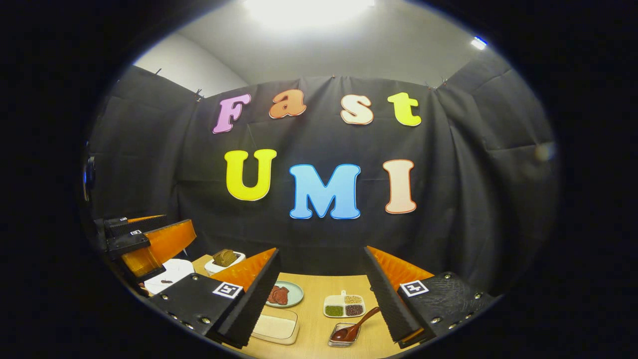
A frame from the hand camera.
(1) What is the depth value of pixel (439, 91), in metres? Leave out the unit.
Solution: 0.87
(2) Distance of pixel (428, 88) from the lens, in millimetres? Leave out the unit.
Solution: 918
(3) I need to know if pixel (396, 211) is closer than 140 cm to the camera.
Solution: yes
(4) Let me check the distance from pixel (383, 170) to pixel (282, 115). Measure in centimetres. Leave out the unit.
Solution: 75
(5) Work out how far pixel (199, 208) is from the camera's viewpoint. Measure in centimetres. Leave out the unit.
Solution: 92
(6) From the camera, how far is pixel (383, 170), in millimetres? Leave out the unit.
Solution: 857
